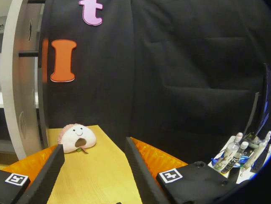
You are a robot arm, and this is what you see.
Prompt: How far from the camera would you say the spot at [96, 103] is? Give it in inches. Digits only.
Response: 36.1

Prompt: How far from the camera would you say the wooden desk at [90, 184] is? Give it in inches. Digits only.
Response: 17.6

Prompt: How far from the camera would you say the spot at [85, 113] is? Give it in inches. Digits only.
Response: 34.9

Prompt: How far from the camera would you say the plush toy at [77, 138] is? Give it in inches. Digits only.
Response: 23.7

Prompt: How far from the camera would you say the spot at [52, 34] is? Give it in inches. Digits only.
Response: 24.0

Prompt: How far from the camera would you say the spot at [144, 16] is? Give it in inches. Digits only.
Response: 36.0

